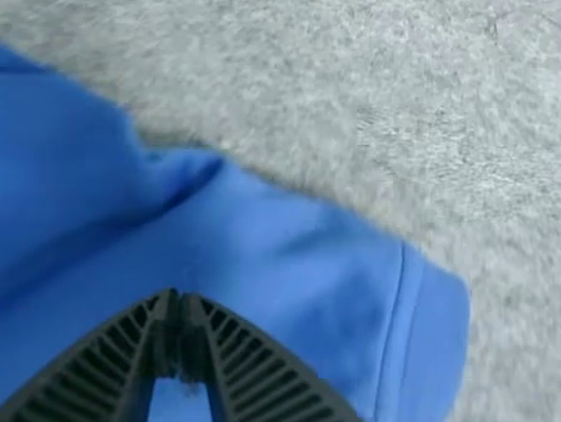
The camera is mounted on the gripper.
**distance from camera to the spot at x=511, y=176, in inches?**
8.8 inches

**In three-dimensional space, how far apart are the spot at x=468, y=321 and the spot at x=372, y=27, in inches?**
5.0 inches

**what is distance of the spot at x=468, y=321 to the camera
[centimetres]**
19.2 centimetres

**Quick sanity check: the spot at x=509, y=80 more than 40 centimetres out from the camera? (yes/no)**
no

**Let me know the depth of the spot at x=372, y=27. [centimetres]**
23.9 centimetres

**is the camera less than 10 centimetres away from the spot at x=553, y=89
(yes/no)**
no

